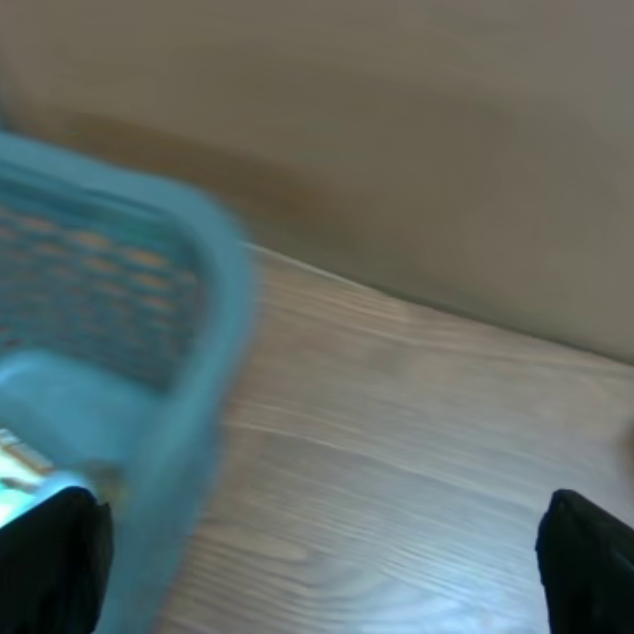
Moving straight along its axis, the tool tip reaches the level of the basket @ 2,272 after 302 millimetres.
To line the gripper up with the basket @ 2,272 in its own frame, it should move 215 millimetres to the left and 74 millimetres down.
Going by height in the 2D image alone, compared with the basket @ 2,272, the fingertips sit lower.
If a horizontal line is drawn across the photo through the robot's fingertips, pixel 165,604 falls below it.
